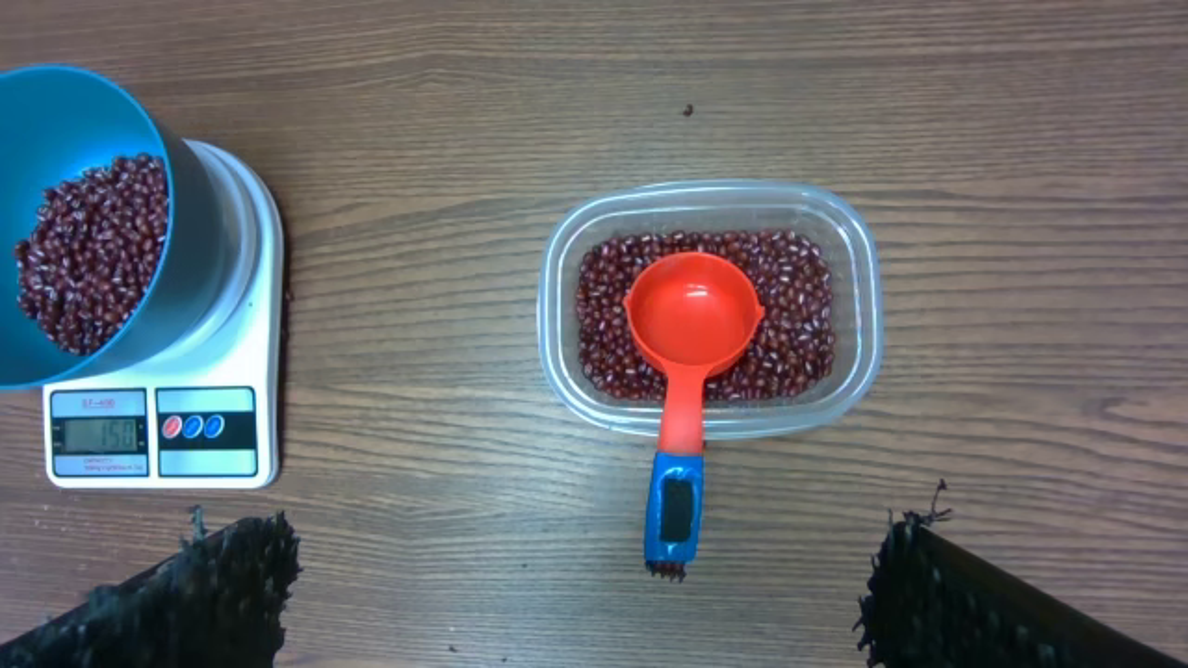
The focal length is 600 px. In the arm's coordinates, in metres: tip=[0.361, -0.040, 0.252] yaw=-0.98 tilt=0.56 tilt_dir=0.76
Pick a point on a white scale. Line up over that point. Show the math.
White scale: pixel (162, 425)
Going straight down, the gripper lands at: (637, 444)
Gap right in the image ~ -0.294 m
Gap up in the image ~ 0.007 m
Image right, in the arm's axes = (cos(yaw), sin(yaw)) = (cos(-0.98), sin(-0.98)) = (0.557, -0.830)
Image up, in the arm's axes = (-sin(yaw), cos(yaw)) = (0.830, 0.557)
Move = gap right * image right + gap up * image up = -0.294 * (0.557, -0.830) + 0.007 * (0.830, 0.557) = (-0.158, 0.248) m
Target = tip + move = (0.361, -0.040) + (-0.158, 0.248) = (0.203, 0.208) m
Length of the move = sqrt((-0.158)**2 + 0.248**2) = 0.294 m
Lined up before moving (within 0.02 m)? 0.294 >= 0.02, so no
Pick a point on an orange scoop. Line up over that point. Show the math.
Orange scoop: pixel (695, 312)
Going straight down, the gripper lands at: (637, 444)
Gap right in the image ~ 0.031 m
Gap up in the image ~ 0.071 m
Image right, in the arm's axes = (cos(yaw), sin(yaw)) = (cos(-0.98), sin(-0.98)) = (0.557, -0.830)
Image up, in the arm's axes = (-sin(yaw), cos(yaw)) = (0.830, 0.557)
Move = gap right * image right + gap up * image up = 0.031 * (0.557, -0.830) + 0.071 * (0.830, 0.557) = (0.076, 0.014) m
Target = tip + move = (0.361, -0.040) + (0.076, 0.014) = (0.437, -0.026) m
Length of the move = sqrt(0.076**2 + 0.014**2) = 0.077 m
Lined up before moving (within 0.02 m)? 0.077 >= 0.02, so no
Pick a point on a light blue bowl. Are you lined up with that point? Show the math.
Light blue bowl: pixel (77, 123)
Going straight down, the gripper lands at: (637, 444)
Gap right in the image ~ -0.321 m
Gap up in the image ~ 0.182 m
Image right, in the arm's axes = (cos(yaw), sin(yaw)) = (cos(-0.98), sin(-0.98)) = (0.557, -0.830)
Image up, in the arm's axes = (-sin(yaw), cos(yaw)) = (0.830, 0.557)
Move = gap right * image right + gap up * image up = -0.321 * (0.557, -0.830) + 0.182 * (0.830, 0.557) = (-0.028, 0.368) m
Target = tip + move = (0.361, -0.040) + (-0.028, 0.368) = (0.333, 0.328) m
Length of the move = sqrt((-0.028)**2 + 0.368**2) = 0.369 m
Lined up (within 0.02 m)? 0.369 >= 0.02, so no
